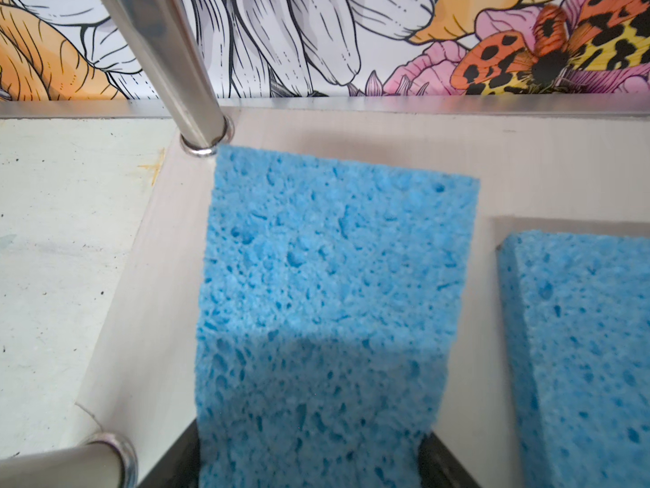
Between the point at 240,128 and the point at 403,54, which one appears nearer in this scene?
the point at 240,128

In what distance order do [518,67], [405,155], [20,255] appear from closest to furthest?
[405,155] < [20,255] < [518,67]

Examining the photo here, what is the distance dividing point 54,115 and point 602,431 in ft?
1.491

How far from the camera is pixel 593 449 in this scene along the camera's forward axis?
0.306 feet

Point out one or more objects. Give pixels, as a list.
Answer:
- blue sponge [327,302]

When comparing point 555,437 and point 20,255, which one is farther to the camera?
point 20,255

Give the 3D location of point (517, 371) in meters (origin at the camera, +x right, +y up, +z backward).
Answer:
(0.069, -0.043, -0.111)

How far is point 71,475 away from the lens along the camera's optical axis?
82 millimetres

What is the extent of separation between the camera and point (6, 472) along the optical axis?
0.068 metres

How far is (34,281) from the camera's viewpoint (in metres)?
0.210

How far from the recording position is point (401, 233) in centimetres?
7.6

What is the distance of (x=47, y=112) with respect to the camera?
1.001ft

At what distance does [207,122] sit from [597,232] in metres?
0.188

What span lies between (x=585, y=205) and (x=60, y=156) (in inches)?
14.87

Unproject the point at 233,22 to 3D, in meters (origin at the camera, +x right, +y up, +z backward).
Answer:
(-0.073, 0.163, -0.243)

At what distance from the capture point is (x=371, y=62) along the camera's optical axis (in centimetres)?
26.9

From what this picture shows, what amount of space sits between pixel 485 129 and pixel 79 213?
0.960ft

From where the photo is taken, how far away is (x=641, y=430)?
0.095 meters
